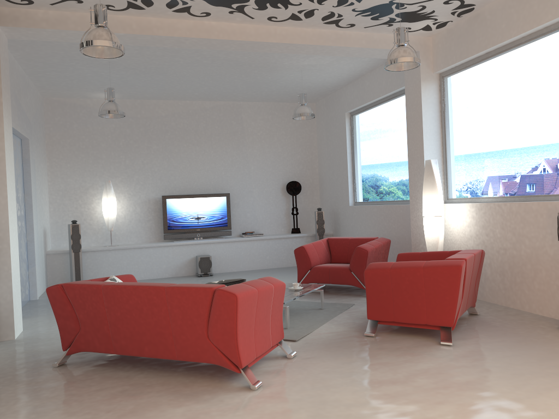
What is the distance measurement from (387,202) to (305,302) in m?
2.77

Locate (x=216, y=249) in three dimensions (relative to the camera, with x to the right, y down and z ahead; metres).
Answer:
(-1.23, 0.78, 9.49)

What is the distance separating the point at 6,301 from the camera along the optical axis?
5.09 metres

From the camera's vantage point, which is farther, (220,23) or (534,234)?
(220,23)

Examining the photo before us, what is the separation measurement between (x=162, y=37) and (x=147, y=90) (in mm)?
3490

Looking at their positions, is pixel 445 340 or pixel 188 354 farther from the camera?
pixel 445 340

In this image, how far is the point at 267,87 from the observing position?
9.07 metres

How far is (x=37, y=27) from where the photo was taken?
5.18 metres

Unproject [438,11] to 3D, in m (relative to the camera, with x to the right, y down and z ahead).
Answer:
(1.89, -2.35, 5.76)

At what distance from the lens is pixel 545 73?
200 inches

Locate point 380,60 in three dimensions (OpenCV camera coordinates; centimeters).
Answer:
(160, -236, 767)

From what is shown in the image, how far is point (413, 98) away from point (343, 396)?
4.77 meters

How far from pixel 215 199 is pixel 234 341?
6.60 meters

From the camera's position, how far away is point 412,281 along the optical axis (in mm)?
4437

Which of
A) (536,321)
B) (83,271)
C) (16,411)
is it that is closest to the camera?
(16,411)

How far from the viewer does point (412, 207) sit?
274 inches

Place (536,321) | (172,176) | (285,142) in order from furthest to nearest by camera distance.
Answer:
(285,142) → (172,176) → (536,321)

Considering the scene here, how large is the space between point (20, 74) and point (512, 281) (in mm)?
7199

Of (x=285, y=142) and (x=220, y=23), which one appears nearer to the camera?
(x=220, y=23)

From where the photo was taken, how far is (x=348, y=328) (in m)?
4.95

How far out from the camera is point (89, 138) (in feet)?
30.7

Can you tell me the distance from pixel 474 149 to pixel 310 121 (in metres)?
5.05

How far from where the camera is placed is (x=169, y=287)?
139 inches
